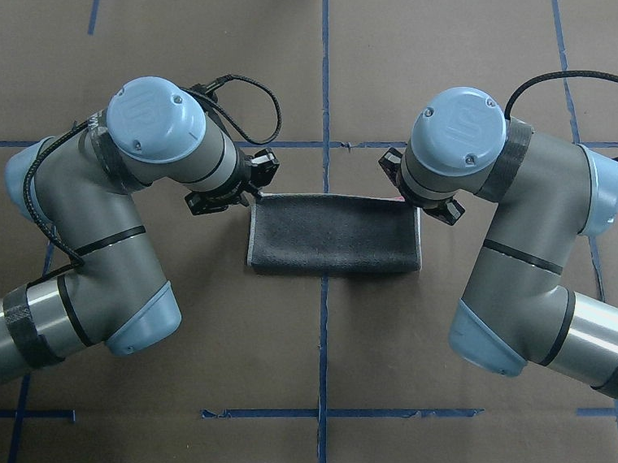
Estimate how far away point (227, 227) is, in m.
0.850
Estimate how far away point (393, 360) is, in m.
0.783
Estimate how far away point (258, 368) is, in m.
0.777
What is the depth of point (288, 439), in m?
0.741
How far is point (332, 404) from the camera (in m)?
0.760
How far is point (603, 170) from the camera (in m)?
0.498
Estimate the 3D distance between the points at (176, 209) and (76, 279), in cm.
33.0
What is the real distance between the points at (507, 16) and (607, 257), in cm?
44.5
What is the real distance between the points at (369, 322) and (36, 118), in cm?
61.4
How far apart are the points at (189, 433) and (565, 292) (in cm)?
51.2
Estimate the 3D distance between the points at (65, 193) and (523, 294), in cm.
42.2
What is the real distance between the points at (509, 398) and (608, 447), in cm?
13.7
